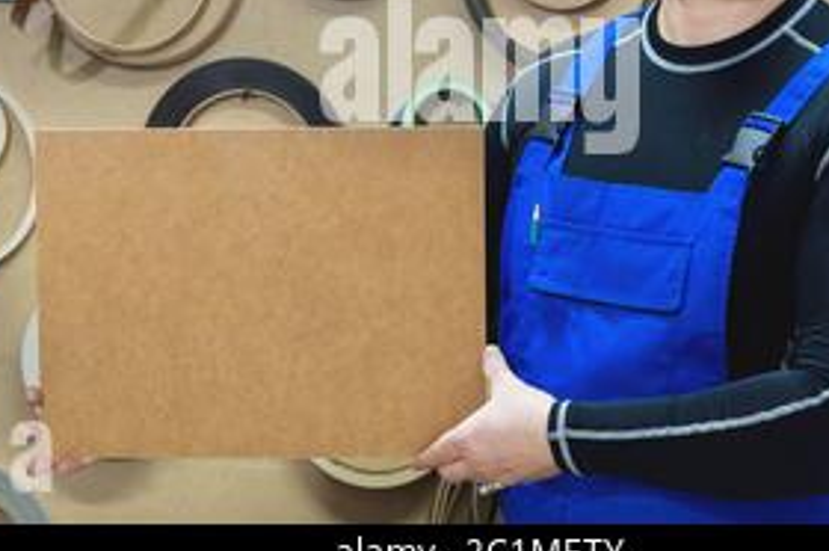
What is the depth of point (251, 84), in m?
2.096
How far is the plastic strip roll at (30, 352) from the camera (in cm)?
208.8
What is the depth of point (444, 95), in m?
2.074
